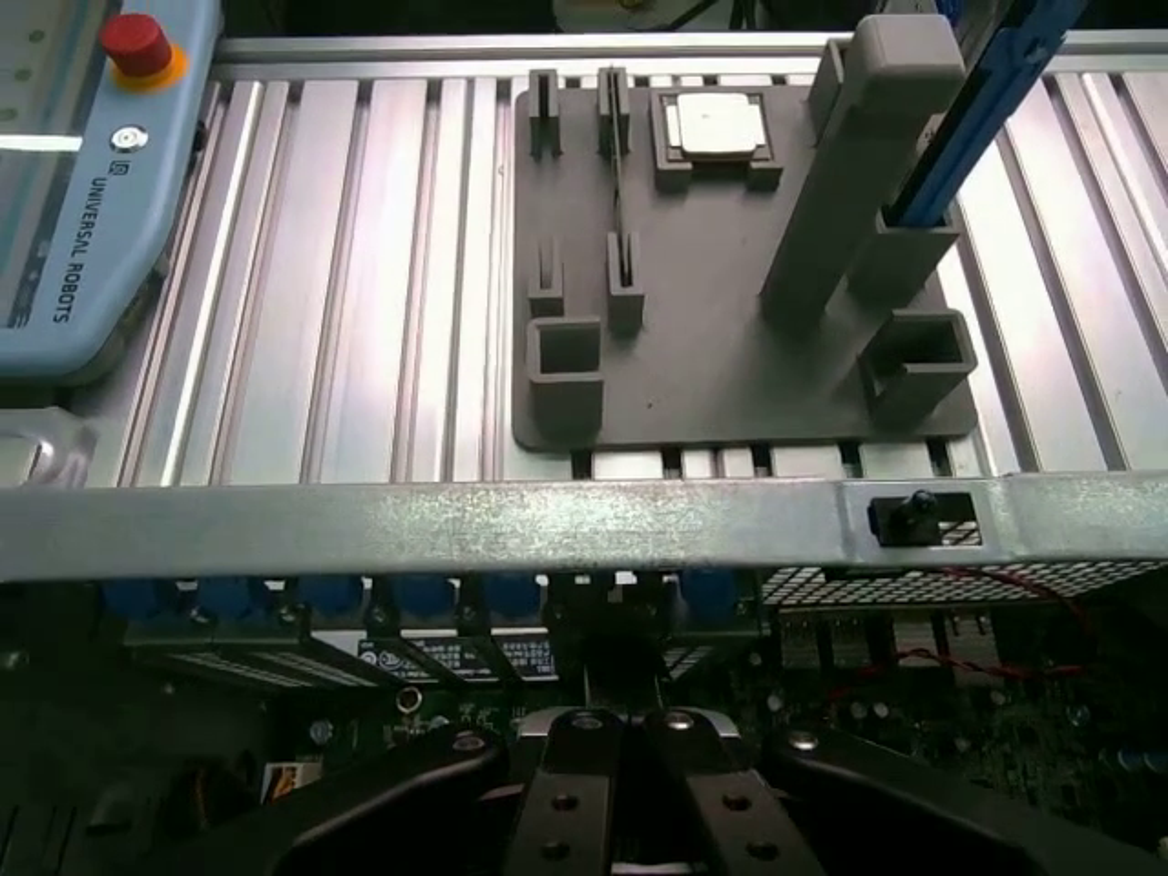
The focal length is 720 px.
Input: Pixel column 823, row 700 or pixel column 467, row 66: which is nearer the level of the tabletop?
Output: It's pixel column 467, row 66.
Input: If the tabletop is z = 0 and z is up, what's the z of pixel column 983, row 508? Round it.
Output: Its height is 7 inches.
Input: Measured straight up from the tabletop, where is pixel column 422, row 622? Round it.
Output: It's 5 inches up.
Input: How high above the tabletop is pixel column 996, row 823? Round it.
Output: Its height is 8 inches.
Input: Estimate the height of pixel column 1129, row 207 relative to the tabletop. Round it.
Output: It's 0 inches up.
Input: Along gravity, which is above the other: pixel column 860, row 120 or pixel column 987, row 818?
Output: Pixel column 987, row 818 is higher.
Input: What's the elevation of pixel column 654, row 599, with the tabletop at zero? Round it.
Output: It's 5 inches up.
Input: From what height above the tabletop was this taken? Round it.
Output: It's 11 inches up.
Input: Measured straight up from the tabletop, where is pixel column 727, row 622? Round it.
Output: It's 5 inches up.
